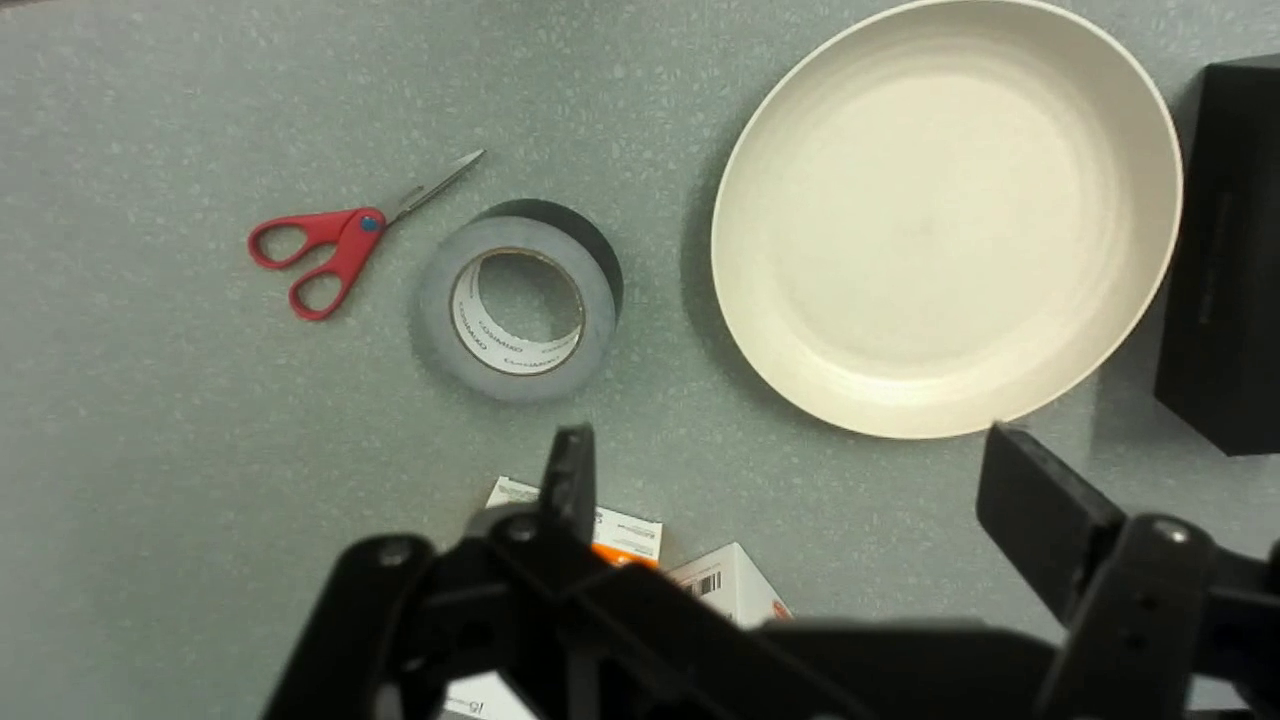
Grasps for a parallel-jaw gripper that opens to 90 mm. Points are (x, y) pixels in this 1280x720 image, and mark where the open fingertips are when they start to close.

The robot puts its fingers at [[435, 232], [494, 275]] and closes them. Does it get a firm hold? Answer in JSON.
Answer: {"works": true}

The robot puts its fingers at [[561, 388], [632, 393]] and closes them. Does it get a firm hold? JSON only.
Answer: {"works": false, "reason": "finger_hits_object"}

